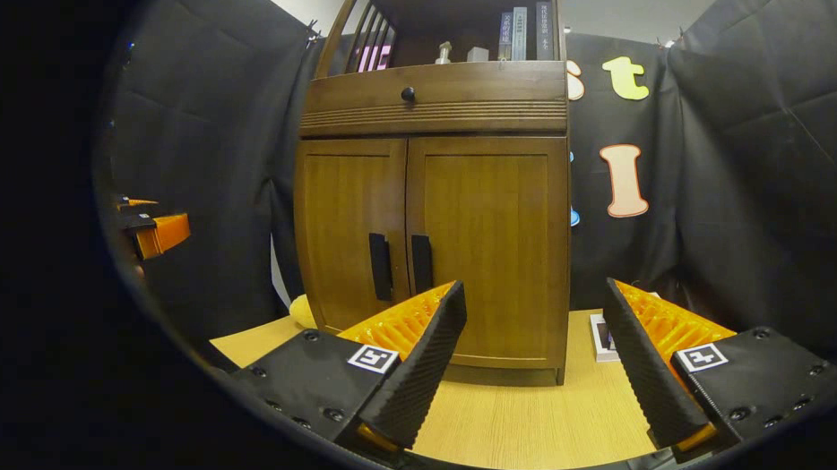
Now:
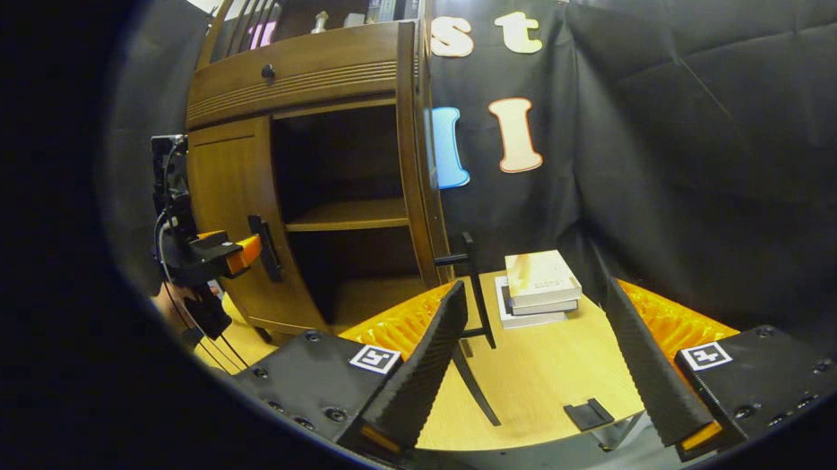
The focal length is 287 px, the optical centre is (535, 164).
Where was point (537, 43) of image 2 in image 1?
[643, 89]
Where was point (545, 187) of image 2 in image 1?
[646, 233]
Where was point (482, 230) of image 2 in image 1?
[584, 270]
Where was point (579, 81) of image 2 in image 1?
[684, 128]
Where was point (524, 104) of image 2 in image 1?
[633, 150]
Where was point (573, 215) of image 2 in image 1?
[670, 261]
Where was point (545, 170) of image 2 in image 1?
[649, 216]
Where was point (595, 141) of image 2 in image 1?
[701, 188]
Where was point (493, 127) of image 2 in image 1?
[603, 172]
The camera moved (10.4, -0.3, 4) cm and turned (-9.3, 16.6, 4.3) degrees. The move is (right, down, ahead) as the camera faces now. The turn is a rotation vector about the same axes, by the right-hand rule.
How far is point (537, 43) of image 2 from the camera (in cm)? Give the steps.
In image 1: (643, 89)
Lens distortion: too large to triangulate
Depth ≈ 128.9 cm
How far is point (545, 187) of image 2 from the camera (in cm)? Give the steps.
In image 1: (646, 233)
Lens distortion: too large to triangulate
Depth ≈ 124.0 cm
